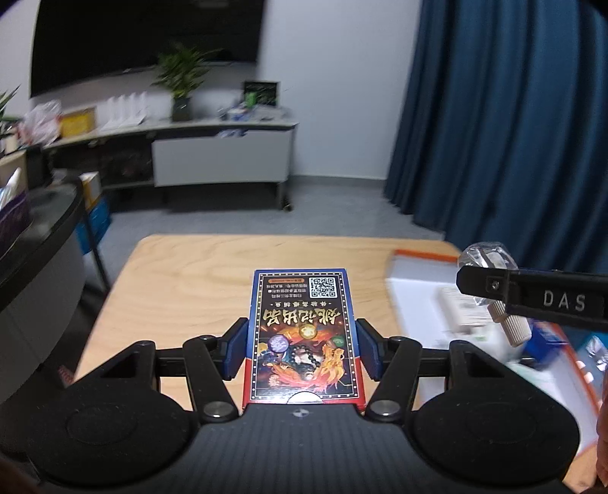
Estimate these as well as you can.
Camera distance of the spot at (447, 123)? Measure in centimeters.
121.8 centimeters
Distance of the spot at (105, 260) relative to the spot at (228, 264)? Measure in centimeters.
92.0 centimeters
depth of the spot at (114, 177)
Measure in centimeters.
118.0 centimeters
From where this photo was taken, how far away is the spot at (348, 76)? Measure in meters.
1.436 meters
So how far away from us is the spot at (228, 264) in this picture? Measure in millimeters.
417 millimeters
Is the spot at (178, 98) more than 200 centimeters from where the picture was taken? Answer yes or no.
no
